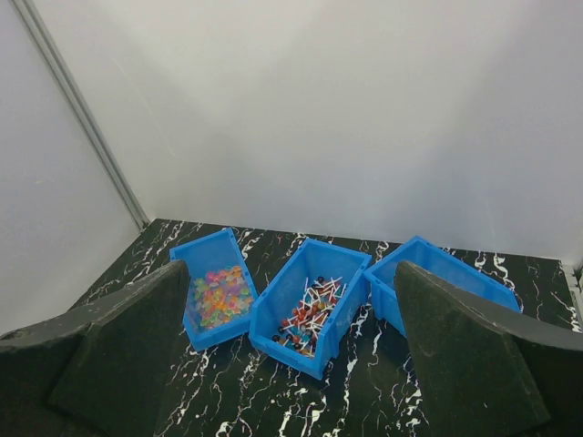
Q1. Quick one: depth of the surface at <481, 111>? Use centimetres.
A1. 62.6

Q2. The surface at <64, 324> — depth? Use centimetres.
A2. 8.4

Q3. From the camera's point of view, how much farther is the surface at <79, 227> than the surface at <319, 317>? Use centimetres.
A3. 24.2

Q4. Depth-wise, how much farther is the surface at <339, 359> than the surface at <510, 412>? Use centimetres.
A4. 59.9

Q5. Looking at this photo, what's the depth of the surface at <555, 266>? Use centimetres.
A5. 75.6

